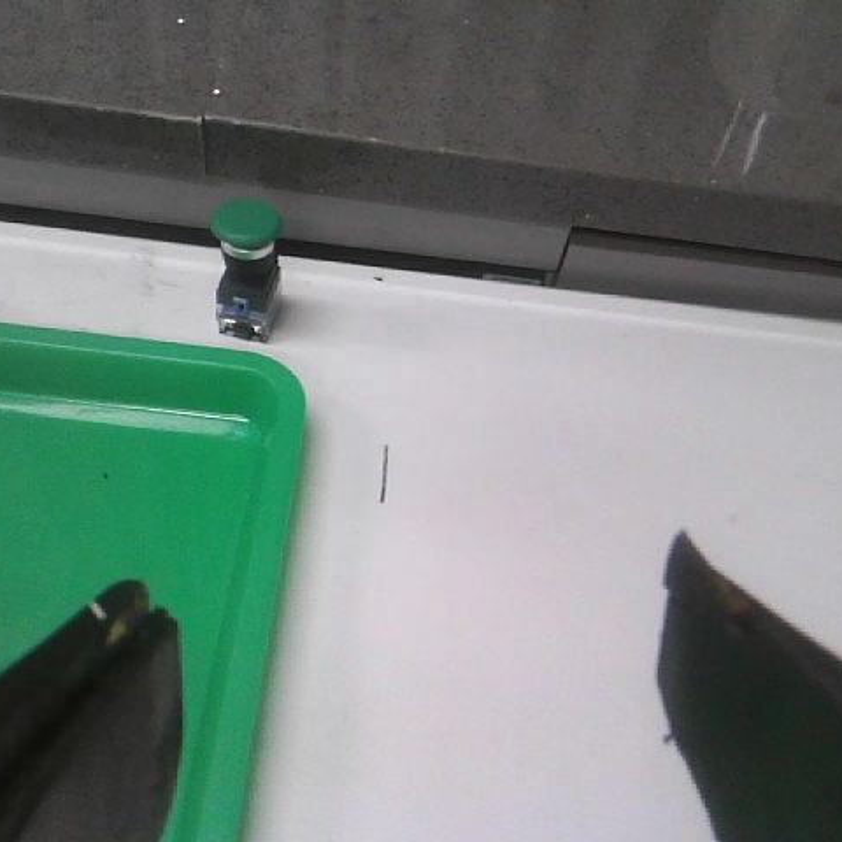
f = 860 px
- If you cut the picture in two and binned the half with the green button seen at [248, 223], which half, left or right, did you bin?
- left
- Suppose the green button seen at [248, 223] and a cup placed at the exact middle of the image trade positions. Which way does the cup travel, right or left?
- left
